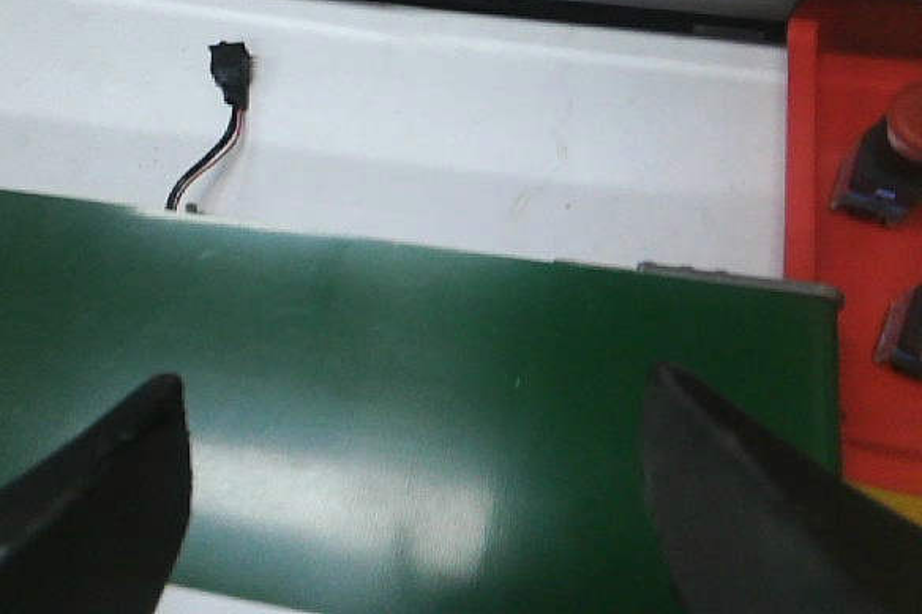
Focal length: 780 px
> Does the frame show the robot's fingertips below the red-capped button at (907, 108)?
Yes.
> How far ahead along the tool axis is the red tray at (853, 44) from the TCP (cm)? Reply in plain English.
32.5 cm ahead.
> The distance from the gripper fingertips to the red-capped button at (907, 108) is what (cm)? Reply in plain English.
Around 30.1 cm to the red-capped button at (907, 108).
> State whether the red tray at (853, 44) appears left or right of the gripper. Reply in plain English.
Pretty sure it's right.
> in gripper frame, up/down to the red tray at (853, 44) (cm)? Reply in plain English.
1.0 cm up.
